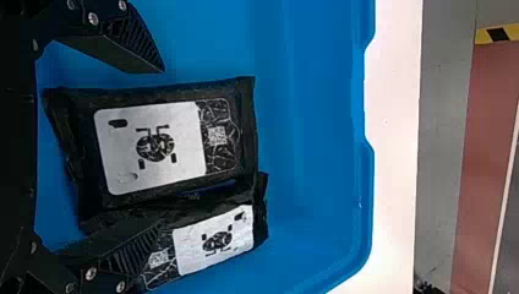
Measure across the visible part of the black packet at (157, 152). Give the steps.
Real size: about 13.4 cm
Edge pixels: (66, 158), (256, 147)
Size in the image = sqrt((256 - 66)^2 + (158 - 147)^2) = 190 px
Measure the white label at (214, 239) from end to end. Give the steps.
Real size: about 6.5 cm
Edge pixels: (175, 254), (252, 226)
Size in the image = sqrt((252 - 175)^2 + (254 - 226)^2) = 82 px
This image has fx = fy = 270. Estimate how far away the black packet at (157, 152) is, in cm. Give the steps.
Distance from the camera = focal length * real size / size in the image = 270 * 13.4 / 190 = 19.0 cm
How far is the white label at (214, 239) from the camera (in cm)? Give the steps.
Distance from the camera = focal length * real size / size in the image = 270 * 6.5 / 82 = 21.4 cm
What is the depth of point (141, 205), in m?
0.190
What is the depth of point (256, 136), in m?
0.228
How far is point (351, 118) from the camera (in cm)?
21.4
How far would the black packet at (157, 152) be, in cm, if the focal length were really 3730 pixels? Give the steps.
Distance from the camera = focal length * real size / size in the image = 3730 * 13.4 / 190 = 263.1 cm
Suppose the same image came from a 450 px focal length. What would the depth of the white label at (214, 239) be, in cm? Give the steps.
Distance from the camera = focal length * real size / size in the image = 450 * 6.5 / 82 = 35.7 cm
